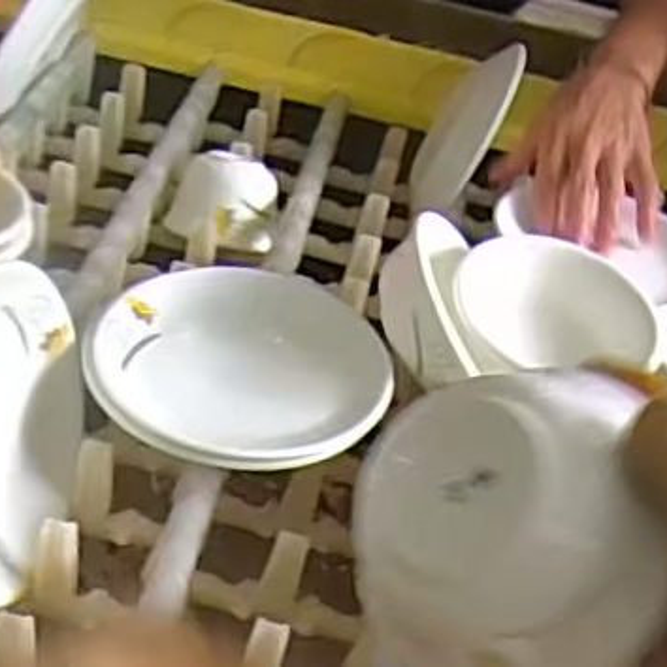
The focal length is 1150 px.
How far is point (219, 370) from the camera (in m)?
0.586
